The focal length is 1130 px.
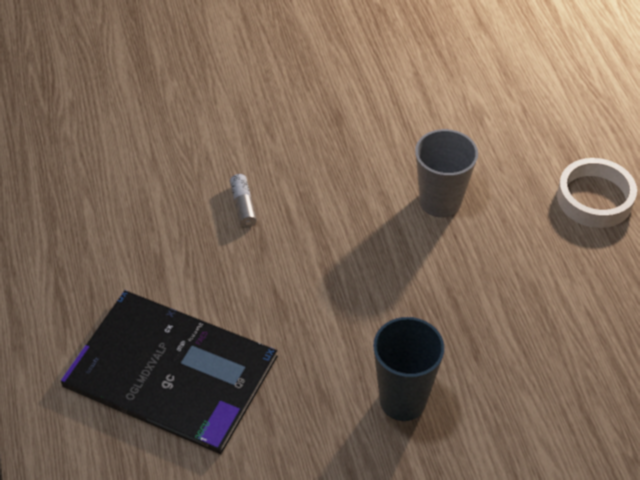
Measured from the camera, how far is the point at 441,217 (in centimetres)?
136.4

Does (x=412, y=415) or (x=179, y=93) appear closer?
(x=412, y=415)

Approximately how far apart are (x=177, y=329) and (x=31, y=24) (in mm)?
581

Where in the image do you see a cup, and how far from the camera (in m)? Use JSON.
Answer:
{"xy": [444, 158], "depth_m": 1.361}

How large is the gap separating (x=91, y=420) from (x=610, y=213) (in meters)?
0.643

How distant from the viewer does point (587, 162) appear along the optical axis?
54.63 inches

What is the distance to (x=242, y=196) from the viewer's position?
53.49 inches

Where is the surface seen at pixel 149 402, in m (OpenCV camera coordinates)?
(-0.180, 0.171, 1.191)

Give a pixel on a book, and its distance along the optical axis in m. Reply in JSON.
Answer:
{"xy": [171, 370], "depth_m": 1.215}

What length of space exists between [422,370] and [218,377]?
21.8 cm

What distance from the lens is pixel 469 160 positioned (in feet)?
4.376

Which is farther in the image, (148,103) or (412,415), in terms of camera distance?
(148,103)

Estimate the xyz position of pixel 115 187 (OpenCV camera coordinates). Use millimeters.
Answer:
(-253, -65, 1396)

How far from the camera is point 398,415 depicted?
1.180 m

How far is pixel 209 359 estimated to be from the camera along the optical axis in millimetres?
1224

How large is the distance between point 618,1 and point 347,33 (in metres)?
0.395

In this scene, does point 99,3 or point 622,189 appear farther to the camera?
point 99,3

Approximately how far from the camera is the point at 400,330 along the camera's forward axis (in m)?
1.155

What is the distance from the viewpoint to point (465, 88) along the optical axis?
1.504m
